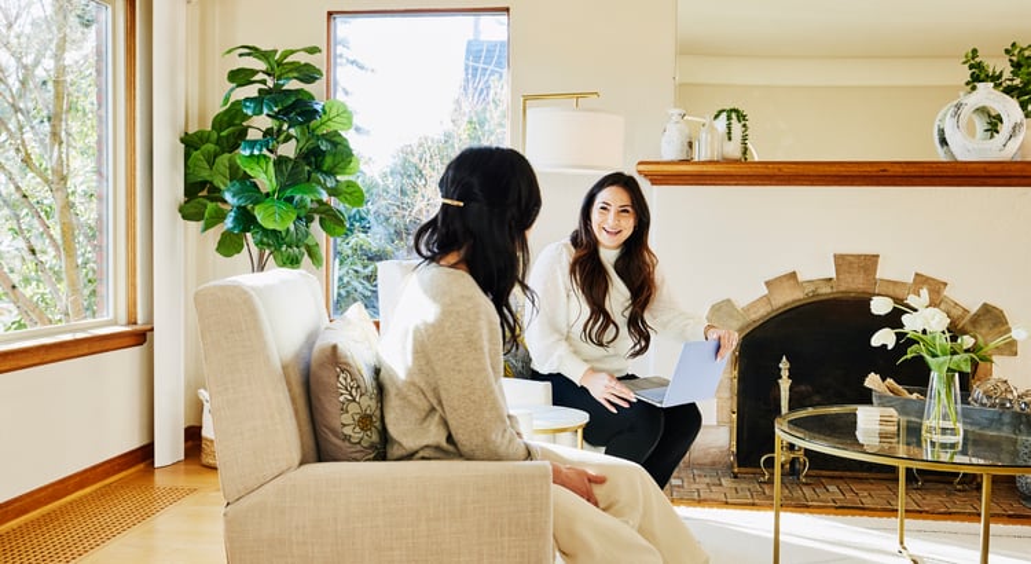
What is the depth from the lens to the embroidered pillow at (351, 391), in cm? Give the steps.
Edges: (352, 304), (363, 461)
Actual size across the line of sight ≈ 30.7 cm
Size in pixels = √((363 - 352)² + (461 - 304)²) = 157 px
Focal length ≈ 920 px
Distance = focal length × actual size / size in pixels = 920 × 30.7 / 157 = 179.9 cm
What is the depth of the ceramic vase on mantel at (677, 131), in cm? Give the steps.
Edges: (675, 108), (675, 161)
Actual size across the line of sight ≈ 23.9 cm
Size in pixels = 161 - 108 = 53 px
Distance = focal length × actual size / size in pixels = 920 × 23.9 / 53 = 414.9 cm
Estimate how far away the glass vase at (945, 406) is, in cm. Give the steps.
Edges: (949, 372), (941, 449)
Actual size across the line of sight ≈ 21.9 cm
Size in pixels = √((949 - 941)² + (449 - 372)²) = 77 px
Distance = focal length × actual size / size in pixels = 920 × 21.9 / 77 = 261.7 cm
